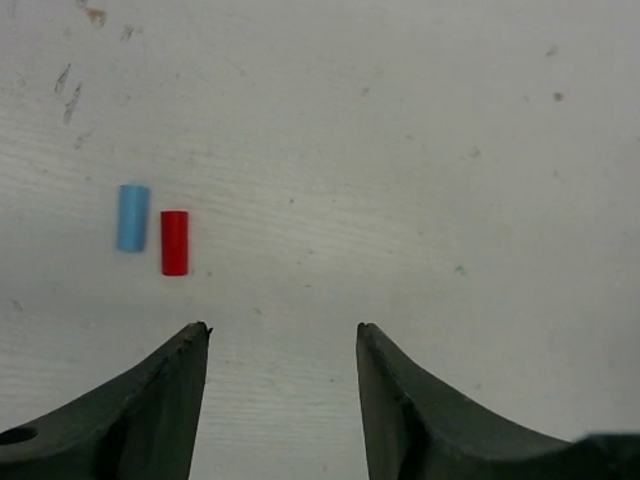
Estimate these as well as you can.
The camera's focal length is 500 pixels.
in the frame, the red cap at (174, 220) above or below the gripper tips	above
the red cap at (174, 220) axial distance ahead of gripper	8.4 cm
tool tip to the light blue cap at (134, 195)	11.7 cm
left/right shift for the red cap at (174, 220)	5.7 cm left
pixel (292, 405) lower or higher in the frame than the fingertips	lower
